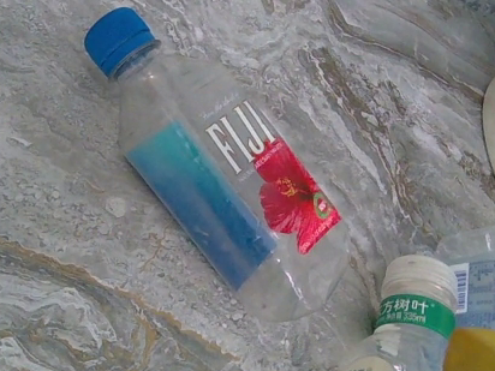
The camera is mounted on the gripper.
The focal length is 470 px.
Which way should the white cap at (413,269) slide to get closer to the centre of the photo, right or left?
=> left
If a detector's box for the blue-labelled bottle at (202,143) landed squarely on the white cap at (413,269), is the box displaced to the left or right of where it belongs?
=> right
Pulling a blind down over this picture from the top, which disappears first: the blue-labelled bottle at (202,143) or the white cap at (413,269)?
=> the blue-labelled bottle
